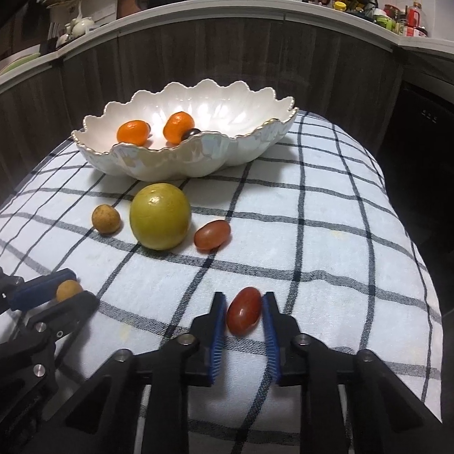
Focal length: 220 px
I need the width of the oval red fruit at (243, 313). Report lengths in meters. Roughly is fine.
0.02m
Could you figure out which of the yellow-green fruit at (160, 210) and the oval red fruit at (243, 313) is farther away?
The yellow-green fruit
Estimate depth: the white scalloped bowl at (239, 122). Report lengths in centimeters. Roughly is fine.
30cm
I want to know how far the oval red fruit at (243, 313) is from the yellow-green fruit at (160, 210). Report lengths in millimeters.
82mm
